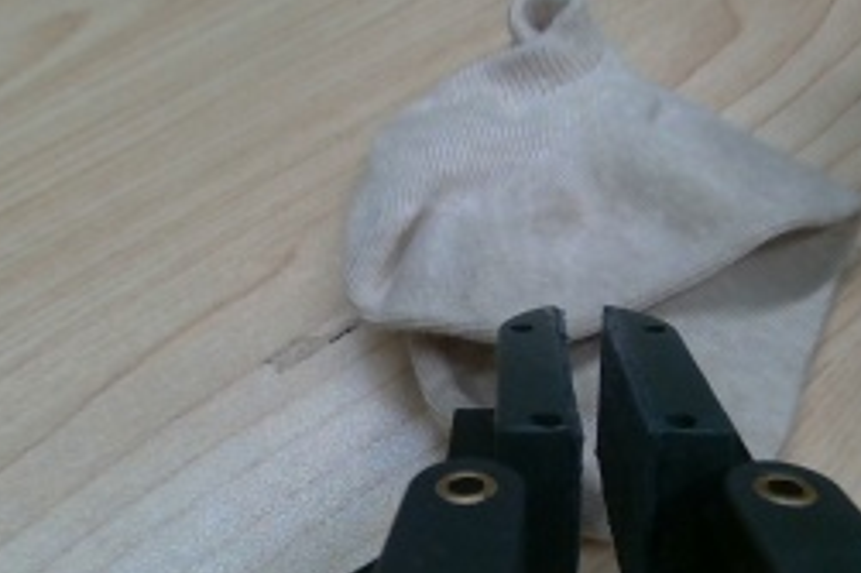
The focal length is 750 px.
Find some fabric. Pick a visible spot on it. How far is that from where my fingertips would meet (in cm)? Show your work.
Where the fingertips would meet: at (571, 379), depth ≈ 11.4 cm
Fabric: at (564, 190), depth ≈ 12.6 cm
Ahead = object depth - fingertip depth = 12.6 - 11.4 = 1.2 cm
Right of the fingertips ≈ 0.0 cm
Down from the fingertips ≈ -3.1 cm
Total distance = √(ahead² + right² + down²) = √(1.2² + 0.0² + (-3.1)²) = 3.3 cm
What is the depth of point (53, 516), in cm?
11.9
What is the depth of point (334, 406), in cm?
13.1
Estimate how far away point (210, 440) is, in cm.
12.7
